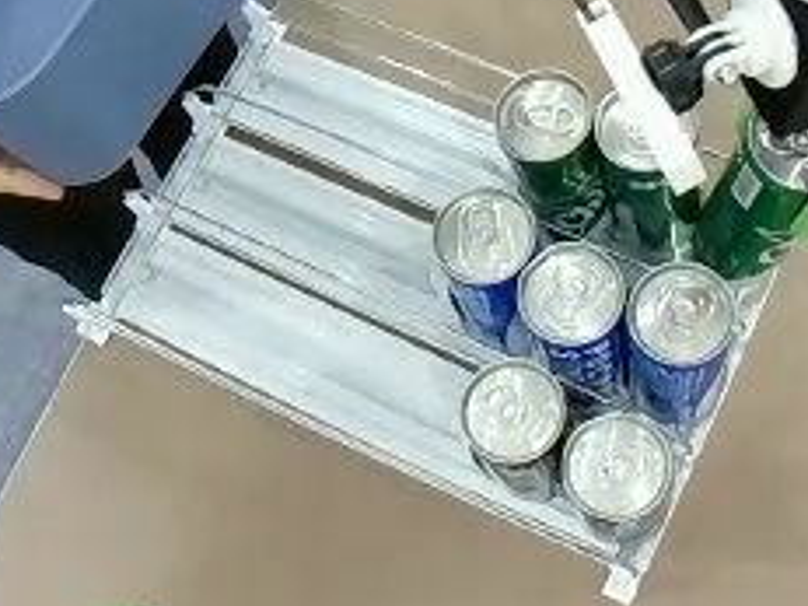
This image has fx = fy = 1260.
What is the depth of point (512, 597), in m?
0.689
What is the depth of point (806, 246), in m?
0.743
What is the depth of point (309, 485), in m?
0.723
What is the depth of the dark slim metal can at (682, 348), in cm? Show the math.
Actual size ≈ 4.6 cm
Edges: (631, 340), (727, 356)
Apparent size = √((727 − 631)² + (356 − 340)²) = 97 px
Depth = focal length × actual size / apparent size = 1260 × 4.6 / 97 = 59.8 cm
